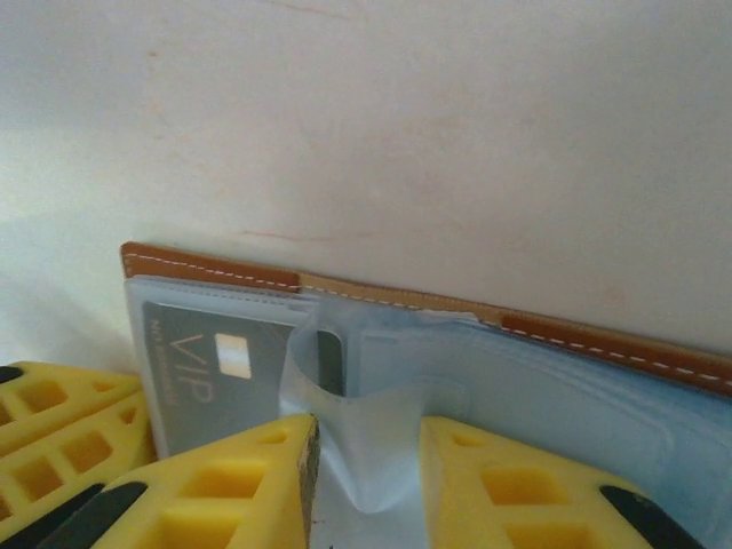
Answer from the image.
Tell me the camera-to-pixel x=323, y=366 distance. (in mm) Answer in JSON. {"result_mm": 97}
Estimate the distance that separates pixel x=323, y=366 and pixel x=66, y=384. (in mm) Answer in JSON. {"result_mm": 88}
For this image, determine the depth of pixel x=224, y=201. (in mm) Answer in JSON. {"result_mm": 105}
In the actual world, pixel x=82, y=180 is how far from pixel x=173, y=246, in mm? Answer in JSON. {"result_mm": 37}
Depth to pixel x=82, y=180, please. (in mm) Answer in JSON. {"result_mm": 128}
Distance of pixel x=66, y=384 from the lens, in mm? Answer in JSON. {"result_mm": 132}
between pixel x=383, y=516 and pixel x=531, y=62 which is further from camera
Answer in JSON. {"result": "pixel x=383, y=516"}
